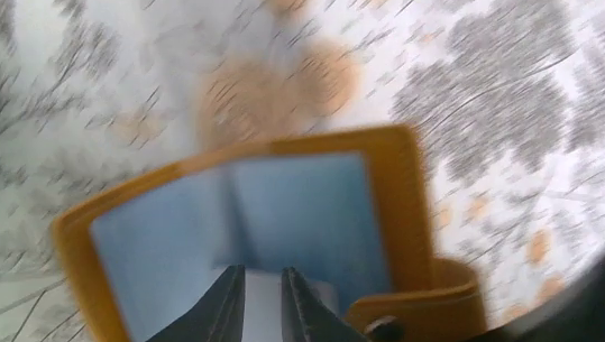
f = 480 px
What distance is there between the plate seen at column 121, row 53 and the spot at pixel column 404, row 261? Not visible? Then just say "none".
none
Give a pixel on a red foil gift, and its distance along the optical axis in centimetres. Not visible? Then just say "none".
none
